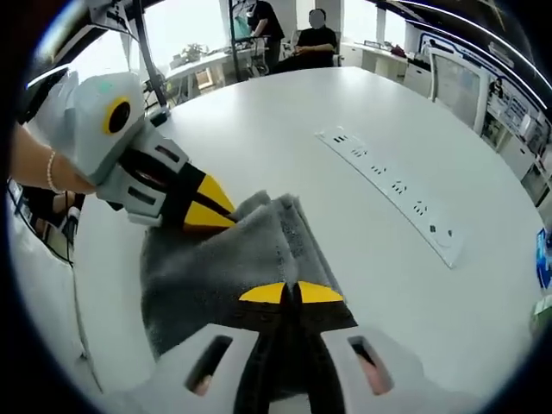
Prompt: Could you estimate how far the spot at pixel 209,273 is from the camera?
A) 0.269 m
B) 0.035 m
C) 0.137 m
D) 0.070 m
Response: C

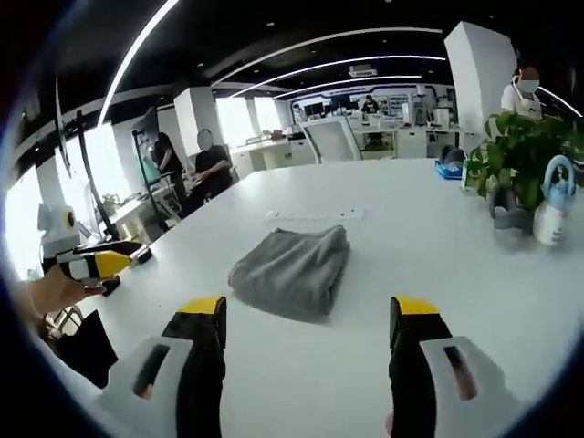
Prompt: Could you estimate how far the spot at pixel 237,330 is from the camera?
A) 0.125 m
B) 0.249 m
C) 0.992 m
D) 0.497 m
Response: B

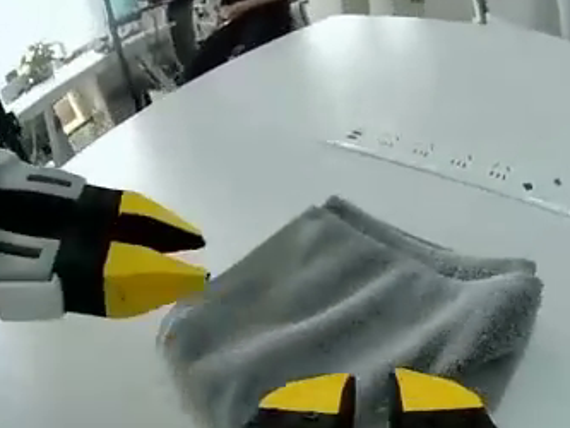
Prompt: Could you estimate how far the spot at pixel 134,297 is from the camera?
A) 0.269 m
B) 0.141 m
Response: B

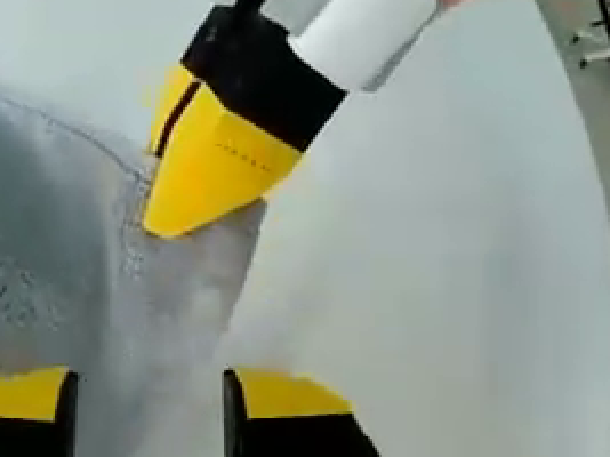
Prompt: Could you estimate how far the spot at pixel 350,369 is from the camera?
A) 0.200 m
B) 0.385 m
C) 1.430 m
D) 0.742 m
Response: A

